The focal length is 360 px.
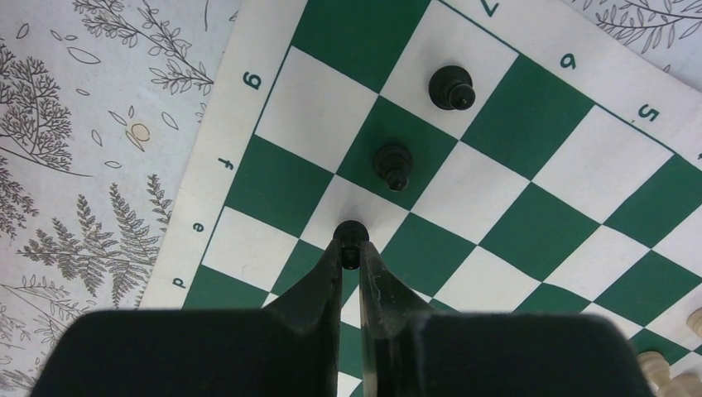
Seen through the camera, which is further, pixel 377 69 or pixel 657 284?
pixel 657 284

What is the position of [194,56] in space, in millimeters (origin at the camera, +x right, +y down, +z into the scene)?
(-59, -54, 131)

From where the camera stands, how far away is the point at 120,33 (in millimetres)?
128

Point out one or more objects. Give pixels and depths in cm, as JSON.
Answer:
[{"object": "small black pawn", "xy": [351, 234], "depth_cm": 15.5}]

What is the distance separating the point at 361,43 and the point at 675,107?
122 millimetres

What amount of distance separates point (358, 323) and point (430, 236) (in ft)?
0.213

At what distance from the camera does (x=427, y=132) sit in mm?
142

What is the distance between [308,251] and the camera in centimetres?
16.9

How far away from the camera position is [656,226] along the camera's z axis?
15.9 centimetres

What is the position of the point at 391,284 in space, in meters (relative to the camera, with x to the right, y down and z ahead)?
(0.010, 0.022, 0.094)

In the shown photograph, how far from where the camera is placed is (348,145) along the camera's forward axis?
14.5 centimetres

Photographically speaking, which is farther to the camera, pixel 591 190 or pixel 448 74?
pixel 591 190

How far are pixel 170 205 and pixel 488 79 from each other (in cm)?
14.4

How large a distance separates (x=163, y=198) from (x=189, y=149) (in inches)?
1.14

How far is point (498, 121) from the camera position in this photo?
0.139 meters

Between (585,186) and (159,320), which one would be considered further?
(585,186)

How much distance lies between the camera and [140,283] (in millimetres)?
183

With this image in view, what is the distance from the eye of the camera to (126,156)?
0.493ft
